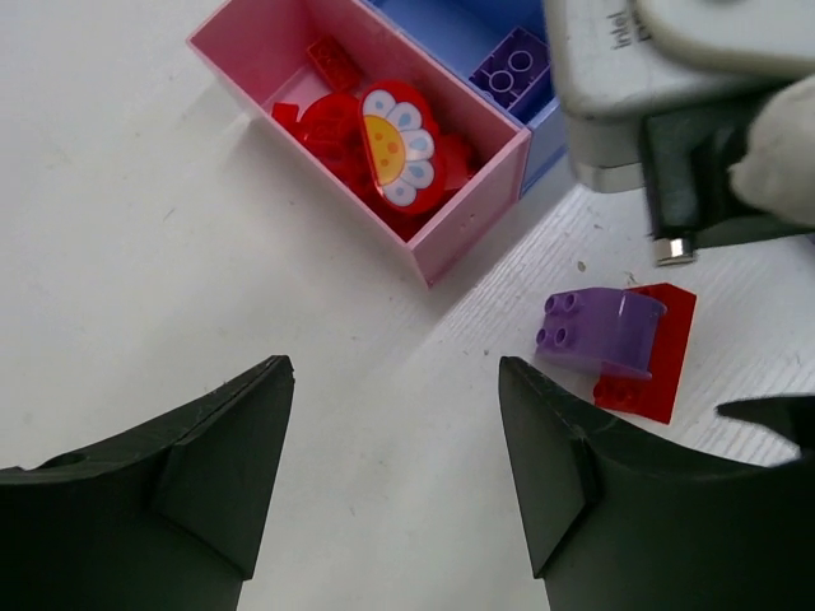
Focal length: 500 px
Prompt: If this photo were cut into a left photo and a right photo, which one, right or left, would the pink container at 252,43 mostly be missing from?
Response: right

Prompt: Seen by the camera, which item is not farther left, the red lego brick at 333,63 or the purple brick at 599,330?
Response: the purple brick

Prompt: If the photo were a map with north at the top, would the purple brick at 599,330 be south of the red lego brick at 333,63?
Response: yes

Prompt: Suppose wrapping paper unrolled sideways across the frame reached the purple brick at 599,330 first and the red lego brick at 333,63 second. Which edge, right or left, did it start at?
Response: right

